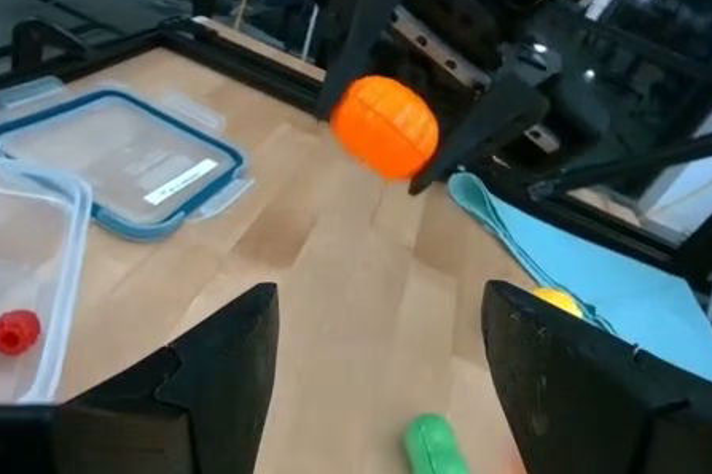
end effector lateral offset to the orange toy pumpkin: Right by 16 mm
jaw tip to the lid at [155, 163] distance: 375 mm
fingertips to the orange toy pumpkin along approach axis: 128 mm
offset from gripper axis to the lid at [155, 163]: Left by 155 mm, down by 52 mm
